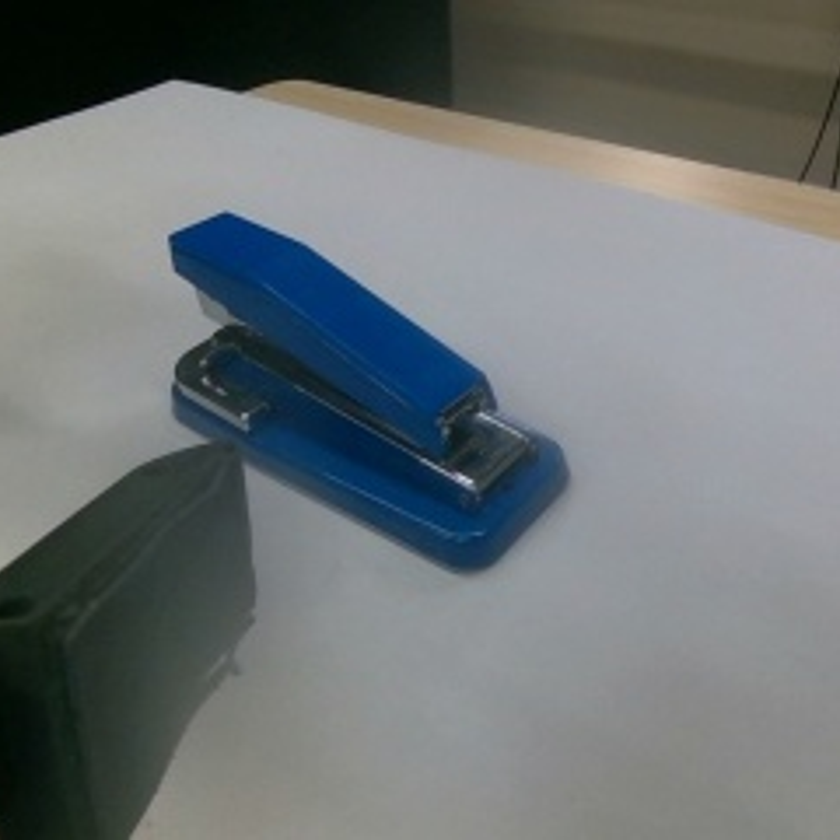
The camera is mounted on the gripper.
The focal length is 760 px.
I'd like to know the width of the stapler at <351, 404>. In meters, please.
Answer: 0.057 m
